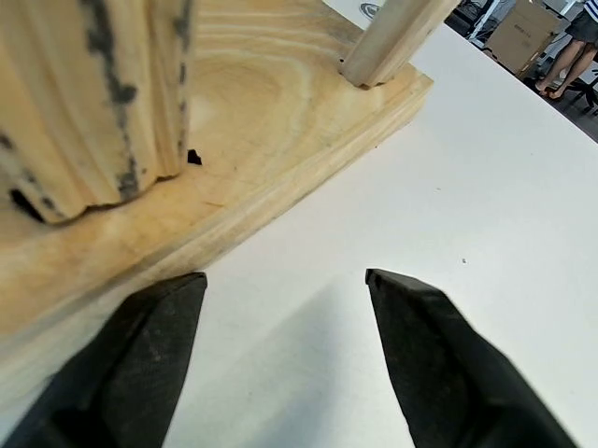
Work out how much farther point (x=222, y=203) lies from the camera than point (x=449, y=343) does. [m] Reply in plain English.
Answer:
My estimate is 0.041 metres.
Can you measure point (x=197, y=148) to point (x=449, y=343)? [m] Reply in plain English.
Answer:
Looks like 0.102 metres.
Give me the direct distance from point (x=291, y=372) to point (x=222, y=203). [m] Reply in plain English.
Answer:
I get 0.066 metres.
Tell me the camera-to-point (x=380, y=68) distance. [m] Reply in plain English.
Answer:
0.158 metres from the camera.
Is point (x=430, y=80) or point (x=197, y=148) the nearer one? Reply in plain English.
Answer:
It's point (x=197, y=148).
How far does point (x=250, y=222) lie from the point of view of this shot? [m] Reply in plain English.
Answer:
Roughly 0.114 metres from the viewpoint.
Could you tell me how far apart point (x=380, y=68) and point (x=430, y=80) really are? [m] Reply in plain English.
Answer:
Close to 0.066 metres.
